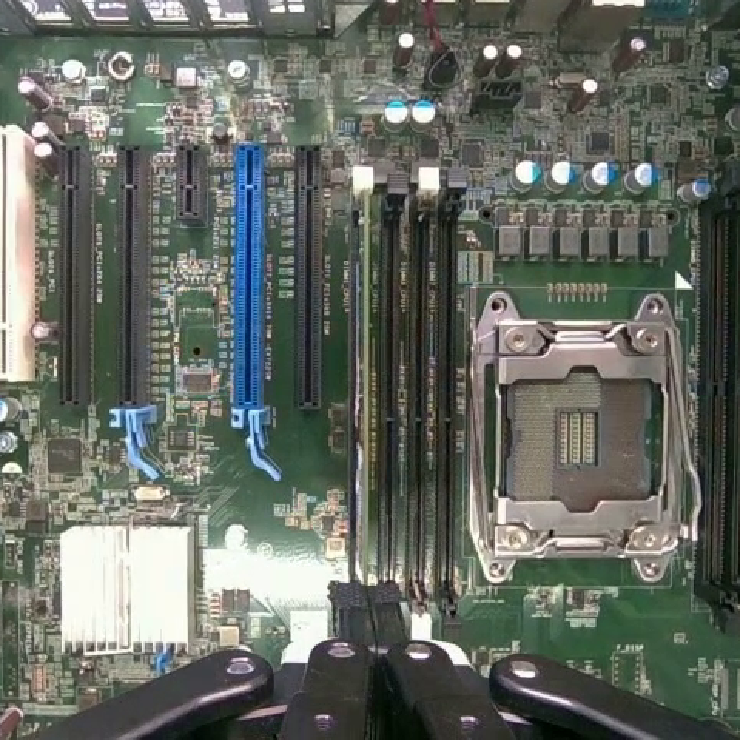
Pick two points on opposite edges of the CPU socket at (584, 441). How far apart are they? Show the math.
True size ≈ 8.3 cm
Edge pixels: (584, 321), (584, 557)
Apparent size = 557 − 321 = 236 px
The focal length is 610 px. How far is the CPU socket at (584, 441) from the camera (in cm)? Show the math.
Distance = focal length × true size ÷ apparent size = 610 × 8.3 ÷ 236 = 21.5 cm
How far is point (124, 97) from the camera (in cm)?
21.6
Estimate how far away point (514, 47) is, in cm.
20.5
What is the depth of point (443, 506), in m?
0.216
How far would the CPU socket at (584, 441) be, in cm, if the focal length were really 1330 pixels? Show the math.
Distance = focal length × true size ÷ apparent size = 1330 × 8.3 ÷ 236 = 46.8 cm
